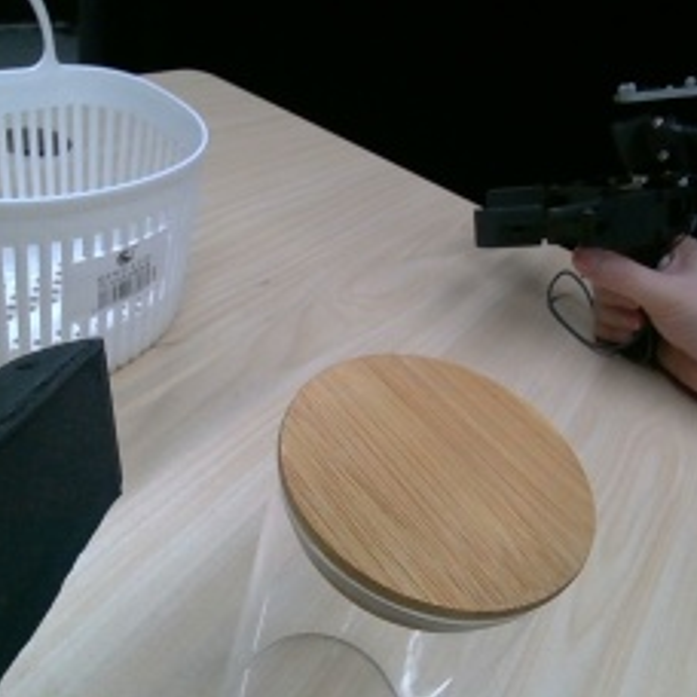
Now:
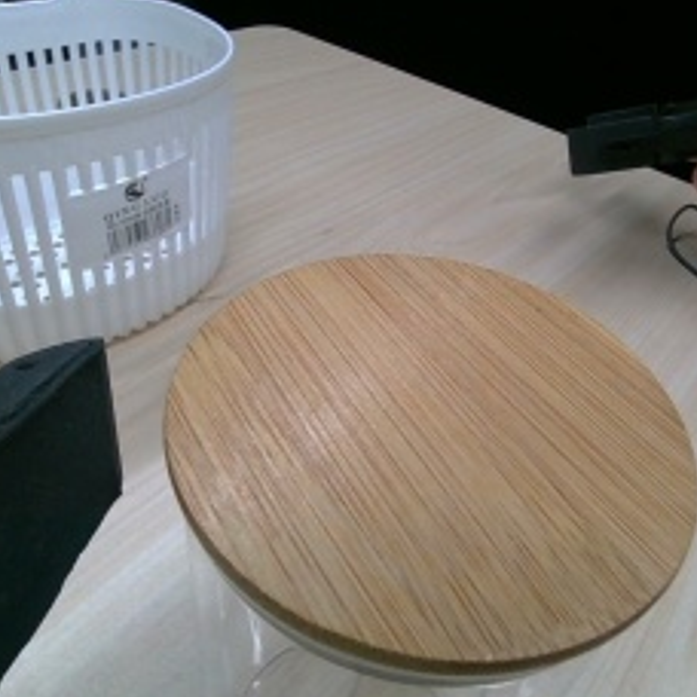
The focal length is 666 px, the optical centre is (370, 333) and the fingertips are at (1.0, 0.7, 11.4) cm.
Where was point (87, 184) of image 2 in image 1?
[88, 252]
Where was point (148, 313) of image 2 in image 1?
[119, 358]
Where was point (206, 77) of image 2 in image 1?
[190, 163]
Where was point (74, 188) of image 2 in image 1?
[78, 255]
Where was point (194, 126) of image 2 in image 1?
[176, 202]
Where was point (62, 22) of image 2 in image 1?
[40, 89]
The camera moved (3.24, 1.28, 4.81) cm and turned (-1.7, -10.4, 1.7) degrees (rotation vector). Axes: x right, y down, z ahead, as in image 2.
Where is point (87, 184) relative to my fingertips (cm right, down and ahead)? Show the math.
Same point in image 1: (88, 252)
Lens distortion: small
With the camera's turn undone = (88, 252) rotated by (1.7, 10.4, -1.7) degrees = (219, 243)
Parallax in x = 219 − 87 = 132 px
Pixels from centre = 219 − 370 = -151 px
Depth = (focal length × move right − pixels from centre × move ahead) / parallax = (666 × 3.24 − (-151) × 4.81) / 132 = (2157.84 − (-726.31)) / 132 = 2884.15 / 132 = 21.8 cm
Right of the camera = (x − centre x) × depth / focal length = (87 − 370) × 21.8 / 666 = -9.3 cm
Down from the camera = (y − centre y) × depth / focal length = (184 − 333) × 21.8 / 666 = -4.9 cm
From the fingertips = (right, down, depth) − fingertips = (-9.3, -4.9, 21.8) − (1.0, 0.7, 11.4) = (-10.3, -5.6, 10.4) cm
Would closing now pinch that exact spot? no
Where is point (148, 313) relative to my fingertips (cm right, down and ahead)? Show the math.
Same point in image 1: (119, 358)
Lens distortion: small
With the camera's turn undone = (119, 358) rotated by (1.7, 10.4, -1.7) degrees = (250, 343)
Parallax in x = 250 − 148 = 102 px
Pixels from centre = 250 − 370 = -120 px
Depth = (focal length × move right − pixels from centre × move ahead) / parallax = (666 × 3.24 − (-120) × 4.81) / 102 = (2157.84 − (-577.2)) / 102 = 2735.04 / 102 = 26.8 cm
Right of the camera = (x − centre x) × depth / focal length = (148 − 370) × 26.8 / 666 = -8.9 cm
Down from the camera = (y − centre y) × depth / focal length = (313 − 333) × 26.8 / 666 = -0.8 cm
From the fingertips = (right, down, depth) − fingertips = (-8.9, -0.8, 26.8) − (1.0, 0.7, 11.4) = (-9.9, -1.5, 15.4) cm
Would closing now pinch that exact spot? no
